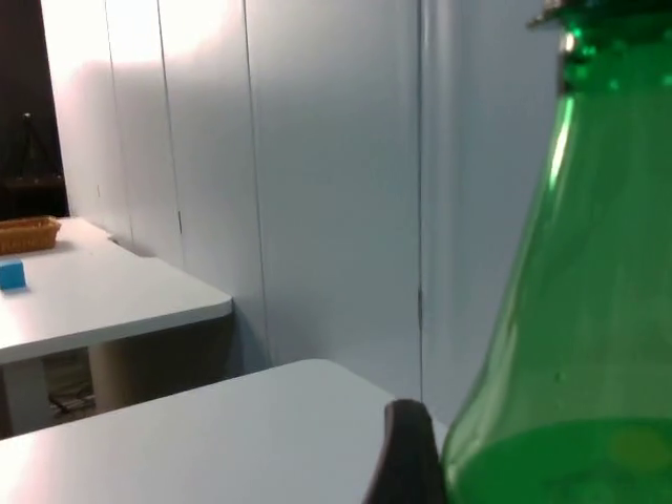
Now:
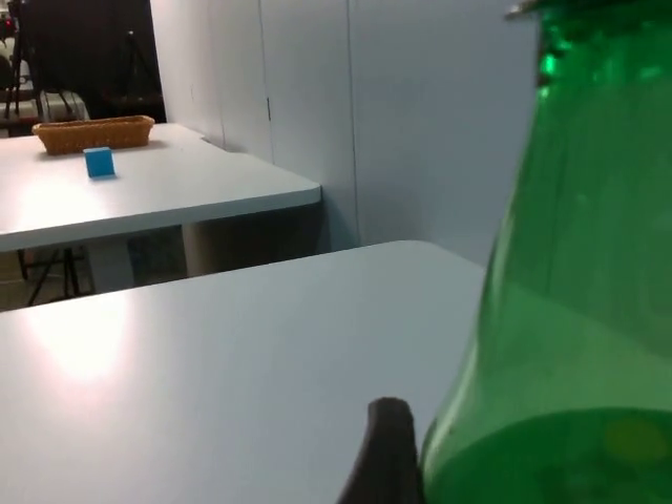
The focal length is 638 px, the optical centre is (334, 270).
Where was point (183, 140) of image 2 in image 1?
[90, 241]
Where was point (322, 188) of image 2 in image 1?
[233, 300]
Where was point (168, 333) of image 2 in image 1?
[102, 474]
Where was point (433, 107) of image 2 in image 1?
[329, 251]
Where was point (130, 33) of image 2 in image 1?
[27, 115]
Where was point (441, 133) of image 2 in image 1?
[337, 273]
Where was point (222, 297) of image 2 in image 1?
[148, 432]
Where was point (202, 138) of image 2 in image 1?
[109, 237]
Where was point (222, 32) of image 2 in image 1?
[132, 146]
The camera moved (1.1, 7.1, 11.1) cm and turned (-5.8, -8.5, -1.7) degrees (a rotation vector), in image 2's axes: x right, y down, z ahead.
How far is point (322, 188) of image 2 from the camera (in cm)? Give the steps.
In image 1: (233, 300)
Lens distortion: small
With the camera's turn undone = (233, 300) rotated by (5.8, 8.5, 1.7) degrees = (329, 234)
Shift in y = 234 - 188 = 46 px
Pixels from centre = 234 - 270 = -36 px
Depth = (focal length * move down - pixels from centre * move ahead) / shift = (638 * 7.1 - (-36) * 11.1) / 46 = (4529.8 - (-399.6)) / 46 = 4929.4 / 46 = 107.2 cm
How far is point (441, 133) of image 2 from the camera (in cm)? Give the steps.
In image 1: (337, 273)
Lens distortion: small
With the camera's turn undone = (337, 273) rotated by (5.8, 8.5, 1.7) degrees = (434, 209)
Shift in y = 209 - 133 = 76 px
Pixels from centre = 209 - 270 = -61 px
Depth = (focal length * move down - pixels from centre * move ahead) / shift = (638 * 7.1 - (-61) * 11.1) / 76 = (4529.8 - (-677.1)) / 76 = 5206.9 / 76 = 68.5 cm
